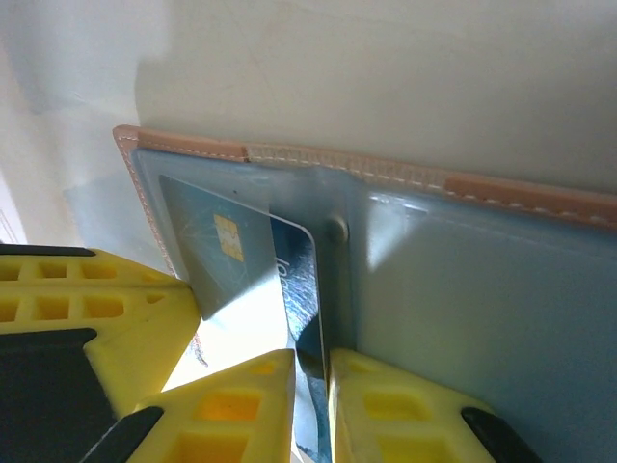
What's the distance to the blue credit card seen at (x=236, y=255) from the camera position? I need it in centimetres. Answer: 9.5 cm
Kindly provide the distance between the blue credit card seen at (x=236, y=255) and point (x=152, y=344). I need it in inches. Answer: 1.5 in
